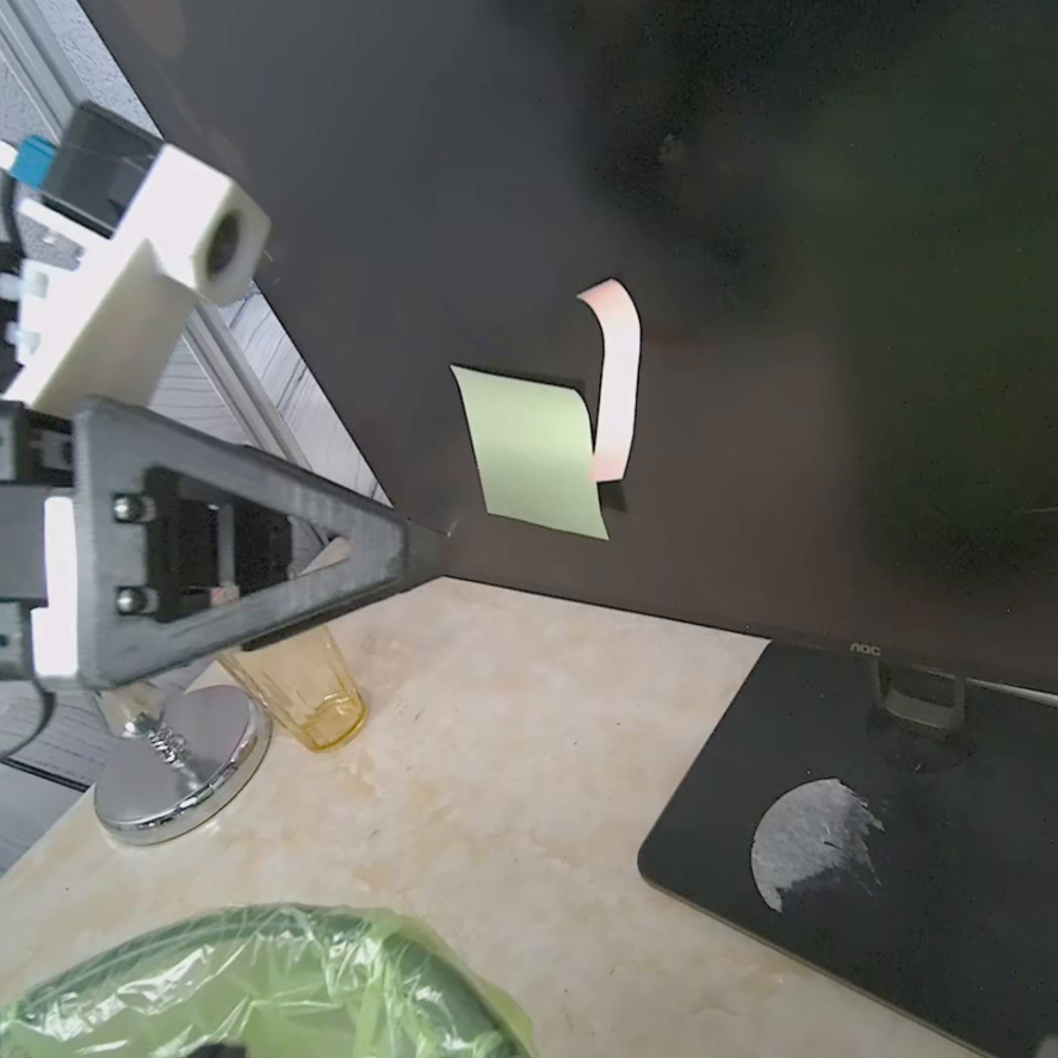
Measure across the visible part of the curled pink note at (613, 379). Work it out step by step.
True size ≈ 8.2 cm
Opposite edges: (606, 282), (622, 477)
Size in pixels = √((622 - 606)² + (477 - 282)²) = 196 px
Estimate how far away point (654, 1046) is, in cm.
42.9
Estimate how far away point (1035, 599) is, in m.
0.287
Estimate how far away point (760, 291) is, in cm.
26.3
